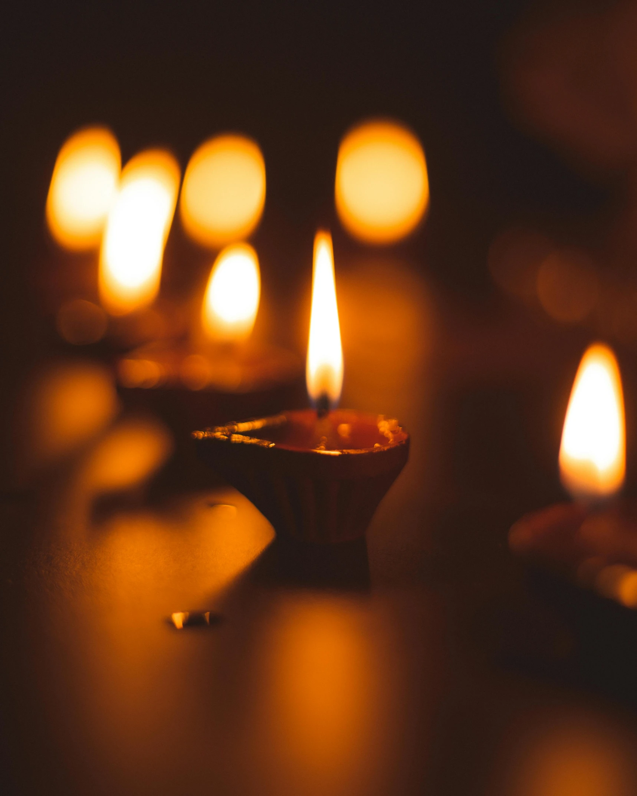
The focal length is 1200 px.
measured depth of the surface at (573, 612): 28.9 centimetres
range to the oil lamp at (314, 442): 35.5 centimetres
the surface at (188, 413) range from camera: 43.4 centimetres
the oil lamp at (314, 442) to the surface at (573, 612) dist: 9.9 centimetres
the surface at (301, 623) depth value: 32.0 centimetres
the surface at (188, 413) ↔ the surface at (301, 522) distance: 9.6 centimetres
camera range to the surface at (301, 522): 35.3 centimetres
